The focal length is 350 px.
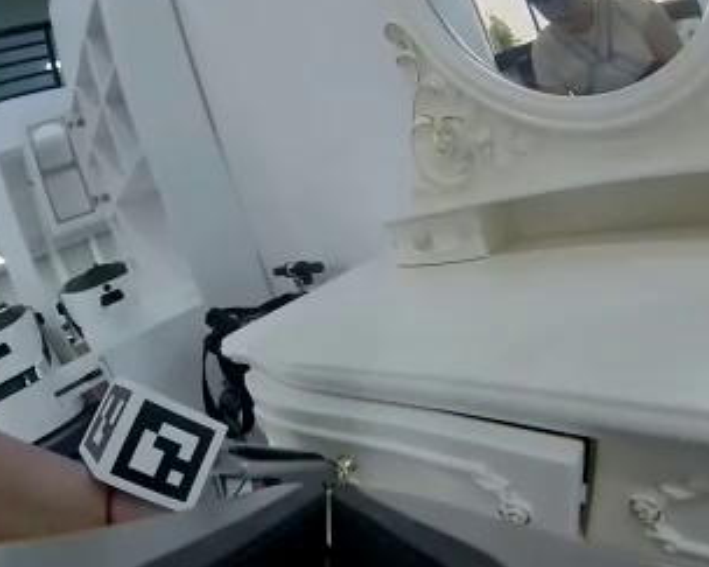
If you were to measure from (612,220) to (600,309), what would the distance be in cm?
22.6

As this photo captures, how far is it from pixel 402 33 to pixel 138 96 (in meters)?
0.890

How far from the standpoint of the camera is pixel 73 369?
135.2 cm

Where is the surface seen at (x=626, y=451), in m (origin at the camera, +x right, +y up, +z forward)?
(0.170, -0.100, 0.174)

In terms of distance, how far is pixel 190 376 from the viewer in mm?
1014

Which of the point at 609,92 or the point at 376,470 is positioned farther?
the point at 609,92

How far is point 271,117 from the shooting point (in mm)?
892

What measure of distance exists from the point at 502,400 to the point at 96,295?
8.646ft

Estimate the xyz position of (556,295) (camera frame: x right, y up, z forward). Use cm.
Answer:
(20.2, -0.9, 32.8)

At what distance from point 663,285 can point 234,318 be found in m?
0.847

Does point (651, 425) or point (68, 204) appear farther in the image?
point (68, 204)

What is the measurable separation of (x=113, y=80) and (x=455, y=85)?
3.796 ft

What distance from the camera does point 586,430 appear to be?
0.183m

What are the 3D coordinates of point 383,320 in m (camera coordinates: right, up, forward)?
(0.034, -0.044, 0.411)

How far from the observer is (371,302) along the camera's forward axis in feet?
1.601

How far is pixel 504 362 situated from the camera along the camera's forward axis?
0.252 metres

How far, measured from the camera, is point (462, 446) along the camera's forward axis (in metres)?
0.262

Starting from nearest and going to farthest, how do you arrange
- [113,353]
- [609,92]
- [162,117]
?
[609,92] < [113,353] < [162,117]

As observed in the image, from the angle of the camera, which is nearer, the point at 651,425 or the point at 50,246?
the point at 651,425

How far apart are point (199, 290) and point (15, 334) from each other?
5.687 ft

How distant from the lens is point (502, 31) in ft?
1.578

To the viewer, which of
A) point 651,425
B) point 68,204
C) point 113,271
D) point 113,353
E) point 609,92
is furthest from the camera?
point 113,271

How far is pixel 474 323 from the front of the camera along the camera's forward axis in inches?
13.00
